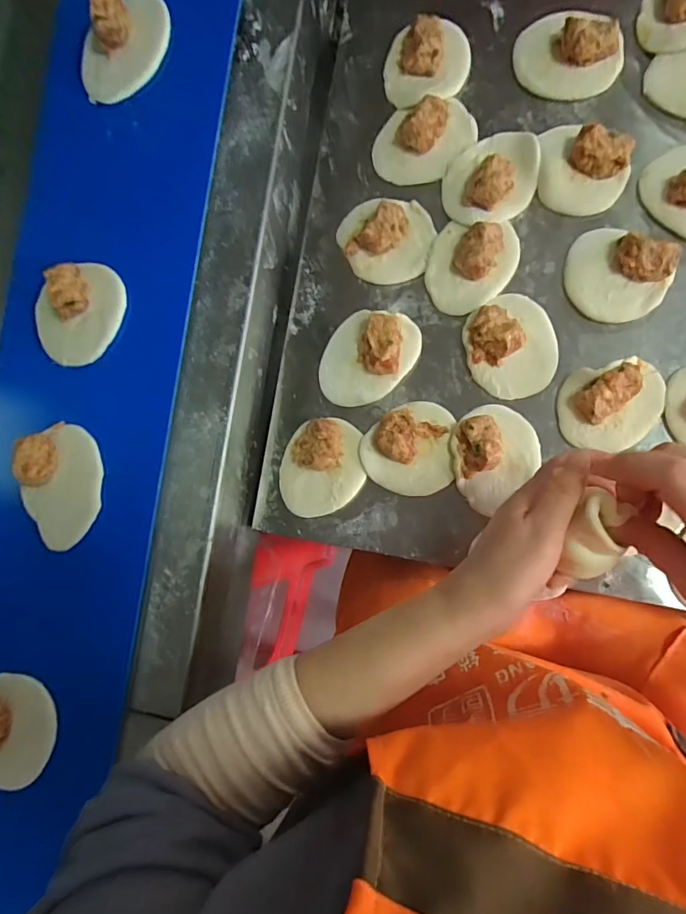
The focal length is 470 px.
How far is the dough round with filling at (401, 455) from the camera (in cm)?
43.9
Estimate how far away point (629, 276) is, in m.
0.410
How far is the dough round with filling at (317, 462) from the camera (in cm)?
44.8
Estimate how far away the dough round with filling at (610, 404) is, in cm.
41.6
